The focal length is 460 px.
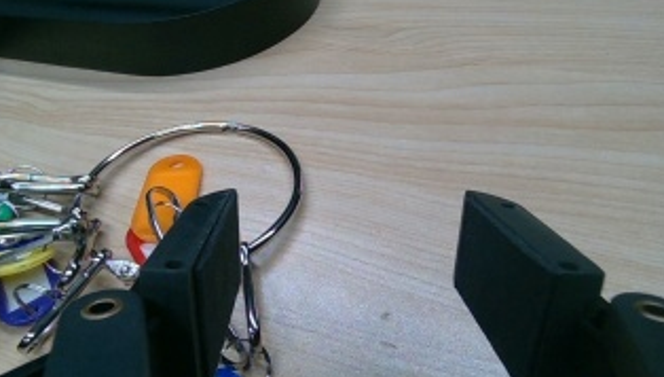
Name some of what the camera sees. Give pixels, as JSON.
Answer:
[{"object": "large silver wire ring", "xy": [297, 178]}]

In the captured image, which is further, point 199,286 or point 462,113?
point 462,113

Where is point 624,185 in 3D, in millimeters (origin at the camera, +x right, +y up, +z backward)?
(102, 1, -163)

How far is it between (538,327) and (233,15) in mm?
201

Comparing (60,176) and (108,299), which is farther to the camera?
(60,176)

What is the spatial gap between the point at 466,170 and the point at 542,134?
36 mm

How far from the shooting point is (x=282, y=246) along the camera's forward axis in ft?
0.52

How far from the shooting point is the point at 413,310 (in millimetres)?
139

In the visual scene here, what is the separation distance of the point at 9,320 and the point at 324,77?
0.531 ft

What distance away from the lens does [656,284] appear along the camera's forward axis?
138mm

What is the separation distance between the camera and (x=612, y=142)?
0.18 m

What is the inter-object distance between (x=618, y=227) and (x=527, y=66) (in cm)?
9.2

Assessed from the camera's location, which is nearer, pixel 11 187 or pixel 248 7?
pixel 11 187

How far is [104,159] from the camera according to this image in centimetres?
19.0

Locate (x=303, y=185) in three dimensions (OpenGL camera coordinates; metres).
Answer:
(-0.011, 0.001, -0.177)

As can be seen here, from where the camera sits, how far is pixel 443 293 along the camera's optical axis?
14.1 cm

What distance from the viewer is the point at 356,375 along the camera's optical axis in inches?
4.98

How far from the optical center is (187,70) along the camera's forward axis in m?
0.24
